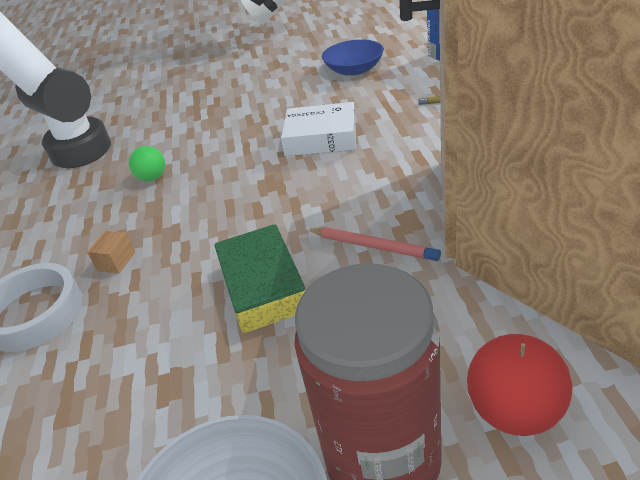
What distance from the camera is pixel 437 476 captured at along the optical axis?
38.1cm

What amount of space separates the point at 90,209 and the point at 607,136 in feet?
1.83

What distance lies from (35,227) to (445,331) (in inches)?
19.06

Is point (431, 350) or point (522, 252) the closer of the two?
point (431, 350)

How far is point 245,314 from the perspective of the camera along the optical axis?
1.623 ft

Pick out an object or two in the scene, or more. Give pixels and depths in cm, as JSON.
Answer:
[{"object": "marker", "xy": [378, 243], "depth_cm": 56.0}, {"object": "ball", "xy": [146, 163], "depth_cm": 69.2}]

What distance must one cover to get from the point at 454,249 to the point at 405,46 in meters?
0.49

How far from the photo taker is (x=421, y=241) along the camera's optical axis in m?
0.57

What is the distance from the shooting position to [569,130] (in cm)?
37.1

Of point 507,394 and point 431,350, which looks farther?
point 507,394

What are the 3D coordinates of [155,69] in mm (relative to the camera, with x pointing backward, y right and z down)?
(-990, -277, -287)

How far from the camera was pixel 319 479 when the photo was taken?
1.193 ft

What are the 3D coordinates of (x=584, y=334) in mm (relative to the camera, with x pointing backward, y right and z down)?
(-455, 205, 73)

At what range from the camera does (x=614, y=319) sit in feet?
1.39

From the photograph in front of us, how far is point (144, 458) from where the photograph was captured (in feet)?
1.41

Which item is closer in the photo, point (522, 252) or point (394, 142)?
point (522, 252)

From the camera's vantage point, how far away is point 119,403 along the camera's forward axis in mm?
472

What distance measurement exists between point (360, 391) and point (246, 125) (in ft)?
1.86
